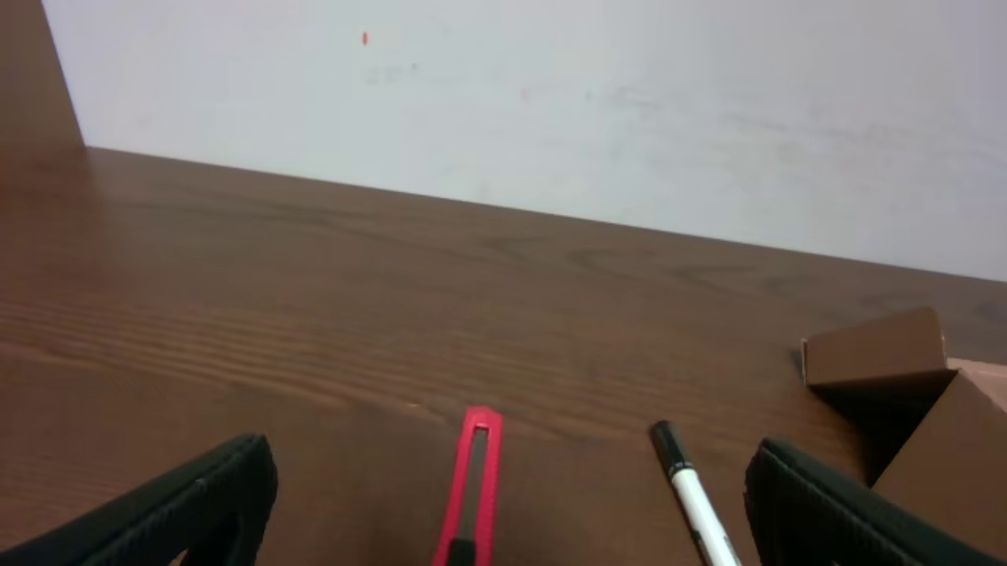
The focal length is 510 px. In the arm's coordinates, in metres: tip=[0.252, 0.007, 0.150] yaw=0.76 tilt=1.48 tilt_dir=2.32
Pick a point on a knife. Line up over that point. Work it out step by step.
Knife: at (474, 481)
Where the gripper would land: below the picture
Offset right in the picture ≈ 0.004 m
Offset up in the picture ≈ 0.122 m
Picture right, in the arm's axes = (cos(yaw), sin(yaw)) = (cos(0.76), sin(0.76)) = (0.725, 0.689)
Picture up, in the arm's axes = (-sin(yaw), cos(yaw)) = (-0.689, 0.725)
Move = offset right * picture right + offset up * picture up = 0.004 * (0.725, 0.689) + 0.122 * (-0.689, 0.725) = (-0.081, 0.091) m
Goal = tip + move = (0.252, 0.007) + (-0.081, 0.091) = (0.171, 0.098) m
Distance to move = sqrt((-0.081)^2 + 0.091^2) = 0.122 m
Lined up to begin with (within 0.02 m)? 0.122 >= 0.02, so no
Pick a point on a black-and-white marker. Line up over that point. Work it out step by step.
Black-and-white marker: at (691, 503)
Where the gripper would land: below the picture
Offset right in the picture ≈ 0.122 m
Offset up in the picture ≈ 0.110 m
Picture right, in the arm's axes = (cos(yaw), sin(yaw)) = (cos(0.76), sin(0.76)) = (0.725, 0.689)
Picture up, in the arm's axes = (-sin(yaw), cos(yaw)) = (-0.689, 0.725)
Move = offset right * picture right + offset up * picture up = 0.122 * (0.725, 0.689) + 0.110 * (-0.689, 0.725) = (0.013, 0.164) m
Goal = tip + move = (0.252, 0.007) + (0.013, 0.164) = (0.265, 0.171) m
Distance to move = sqrt(0.013^2 + 0.164^2) = 0.165 m
Lined up to begin with (within 0.02 m)? 0.165 >= 0.02, so no
